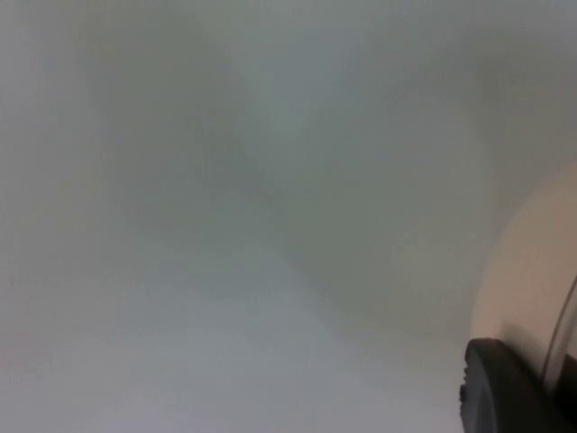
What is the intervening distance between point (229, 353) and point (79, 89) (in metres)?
0.12

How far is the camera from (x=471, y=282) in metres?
0.23

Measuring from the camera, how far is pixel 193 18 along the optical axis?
0.21 m

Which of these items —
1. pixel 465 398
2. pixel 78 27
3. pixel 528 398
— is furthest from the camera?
pixel 78 27

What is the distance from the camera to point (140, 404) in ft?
0.78

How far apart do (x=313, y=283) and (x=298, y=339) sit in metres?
0.03

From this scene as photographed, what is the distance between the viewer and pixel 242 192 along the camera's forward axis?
0.22 metres

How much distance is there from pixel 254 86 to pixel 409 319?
11.3 centimetres

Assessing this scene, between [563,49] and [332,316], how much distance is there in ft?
0.45

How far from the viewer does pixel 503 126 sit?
21.7cm

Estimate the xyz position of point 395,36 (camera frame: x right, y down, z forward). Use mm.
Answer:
(39, -72, 212)

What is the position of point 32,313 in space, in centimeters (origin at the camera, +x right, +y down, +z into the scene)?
(-10.7, 3.6, 23.0)

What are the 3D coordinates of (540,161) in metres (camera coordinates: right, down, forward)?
(0.097, -0.026, 0.219)

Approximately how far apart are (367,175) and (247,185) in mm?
48

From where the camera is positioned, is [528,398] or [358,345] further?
[358,345]

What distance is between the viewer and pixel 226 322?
0.23 meters

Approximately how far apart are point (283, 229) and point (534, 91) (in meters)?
0.11

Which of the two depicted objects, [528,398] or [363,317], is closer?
[528,398]

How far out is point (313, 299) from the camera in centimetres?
22.8

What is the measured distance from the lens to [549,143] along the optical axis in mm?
218

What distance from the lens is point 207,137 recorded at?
218 millimetres

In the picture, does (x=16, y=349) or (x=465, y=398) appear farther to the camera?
(x=16, y=349)

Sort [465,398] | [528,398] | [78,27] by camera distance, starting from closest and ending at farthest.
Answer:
[528,398] < [465,398] < [78,27]
